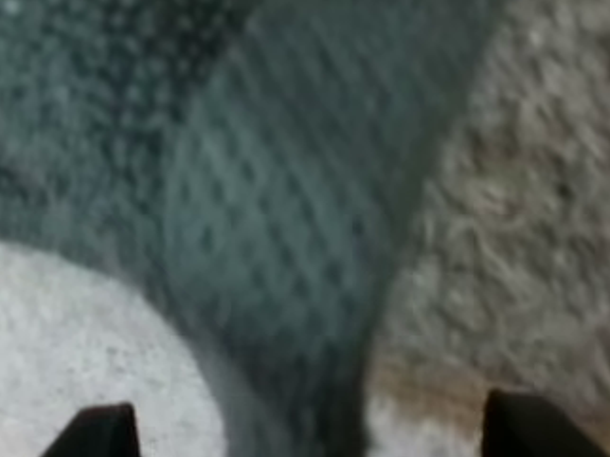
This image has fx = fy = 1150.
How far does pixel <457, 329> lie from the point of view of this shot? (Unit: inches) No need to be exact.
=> The depth is 5 inches.
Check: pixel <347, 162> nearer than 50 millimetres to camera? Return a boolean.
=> False
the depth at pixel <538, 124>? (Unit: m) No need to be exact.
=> 0.12 metres, roughly.
